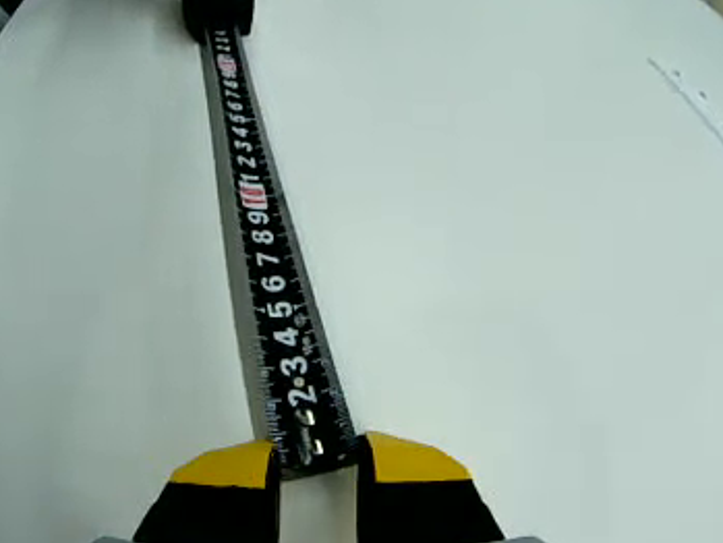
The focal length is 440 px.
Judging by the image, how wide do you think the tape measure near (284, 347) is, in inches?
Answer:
approx. 1.0 in
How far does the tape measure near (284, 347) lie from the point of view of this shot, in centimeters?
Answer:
approx. 13.8 cm
